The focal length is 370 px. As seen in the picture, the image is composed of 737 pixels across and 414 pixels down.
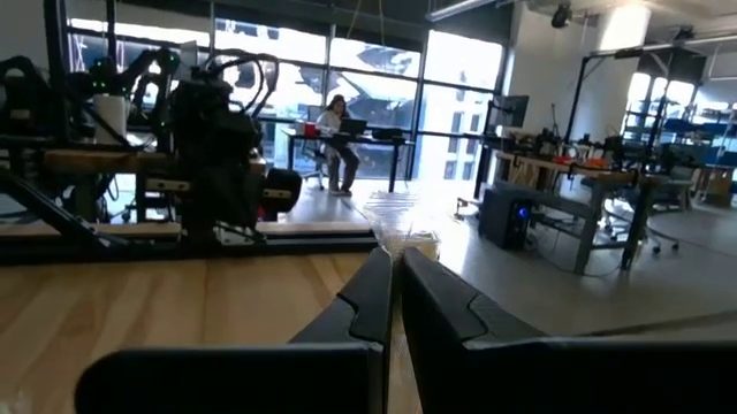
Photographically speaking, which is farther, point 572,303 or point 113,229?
point 572,303

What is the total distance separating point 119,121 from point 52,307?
1510 mm

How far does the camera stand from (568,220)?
3.317 meters

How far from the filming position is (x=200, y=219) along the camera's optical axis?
0.593 metres

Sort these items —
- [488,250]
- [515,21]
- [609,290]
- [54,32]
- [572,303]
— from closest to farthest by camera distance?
[54,32]
[572,303]
[609,290]
[488,250]
[515,21]

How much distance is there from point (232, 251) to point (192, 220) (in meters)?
0.078

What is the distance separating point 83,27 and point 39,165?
2372mm

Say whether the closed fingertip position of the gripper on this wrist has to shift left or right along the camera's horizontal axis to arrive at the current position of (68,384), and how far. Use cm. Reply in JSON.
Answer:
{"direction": "left", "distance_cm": 26.7}

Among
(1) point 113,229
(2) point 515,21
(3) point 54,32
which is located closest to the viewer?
(1) point 113,229

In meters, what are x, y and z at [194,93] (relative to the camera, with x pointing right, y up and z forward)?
(-0.206, 0.130, 0.440)

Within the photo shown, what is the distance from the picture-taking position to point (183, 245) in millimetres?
581

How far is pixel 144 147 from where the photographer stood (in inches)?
60.23

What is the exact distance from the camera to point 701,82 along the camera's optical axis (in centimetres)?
462.1

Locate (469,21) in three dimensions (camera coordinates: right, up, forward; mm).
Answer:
(1280, 2295, 4666)

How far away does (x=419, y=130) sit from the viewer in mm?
4955

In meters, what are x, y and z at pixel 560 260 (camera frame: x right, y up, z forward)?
(1.627, -0.483, 3.131)

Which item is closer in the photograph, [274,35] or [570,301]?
[570,301]

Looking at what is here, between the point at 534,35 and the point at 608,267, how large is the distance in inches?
118.44

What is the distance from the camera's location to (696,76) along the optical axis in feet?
15.075

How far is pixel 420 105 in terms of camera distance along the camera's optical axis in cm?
486.8

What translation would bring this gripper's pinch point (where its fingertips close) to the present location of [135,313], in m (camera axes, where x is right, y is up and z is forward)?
(-0.280, -0.109, 0.319)

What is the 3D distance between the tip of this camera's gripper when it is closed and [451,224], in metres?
3.894

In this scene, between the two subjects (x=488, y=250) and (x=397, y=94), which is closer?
(x=488, y=250)

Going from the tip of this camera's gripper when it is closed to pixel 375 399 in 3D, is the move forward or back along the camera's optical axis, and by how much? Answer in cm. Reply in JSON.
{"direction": "back", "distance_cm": 7.4}

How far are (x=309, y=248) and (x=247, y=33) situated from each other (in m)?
4.254

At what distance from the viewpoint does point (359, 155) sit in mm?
4580

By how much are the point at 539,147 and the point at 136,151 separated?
3482 mm
